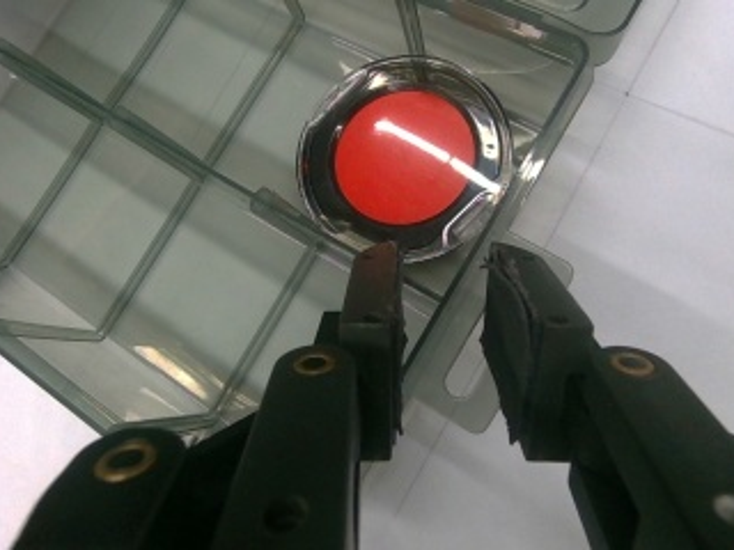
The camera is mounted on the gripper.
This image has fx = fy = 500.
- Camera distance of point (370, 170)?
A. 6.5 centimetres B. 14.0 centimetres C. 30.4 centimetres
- B
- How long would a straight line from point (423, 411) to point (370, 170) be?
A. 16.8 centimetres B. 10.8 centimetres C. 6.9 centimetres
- C
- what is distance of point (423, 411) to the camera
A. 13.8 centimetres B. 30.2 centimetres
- A
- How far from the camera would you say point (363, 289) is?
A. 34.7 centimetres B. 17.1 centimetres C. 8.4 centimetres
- C
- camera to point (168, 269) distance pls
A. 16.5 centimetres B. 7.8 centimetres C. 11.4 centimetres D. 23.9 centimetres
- A
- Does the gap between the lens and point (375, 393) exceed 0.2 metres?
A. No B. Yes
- A
